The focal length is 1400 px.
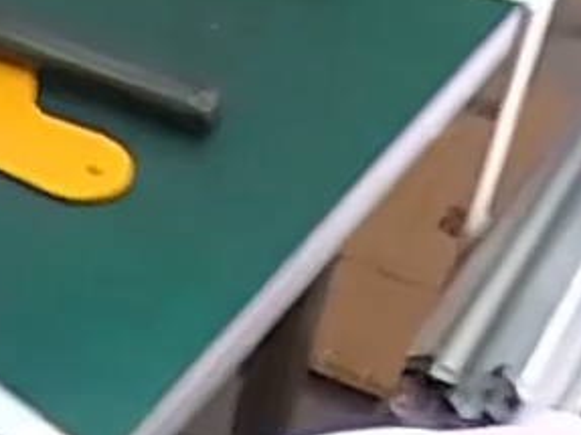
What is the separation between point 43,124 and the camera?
1.661 feet

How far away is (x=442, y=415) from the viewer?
0.652 metres

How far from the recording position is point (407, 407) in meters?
0.657

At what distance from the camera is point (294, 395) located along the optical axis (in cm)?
136.4

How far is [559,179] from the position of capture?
72.1 cm

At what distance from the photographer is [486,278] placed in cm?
68.7
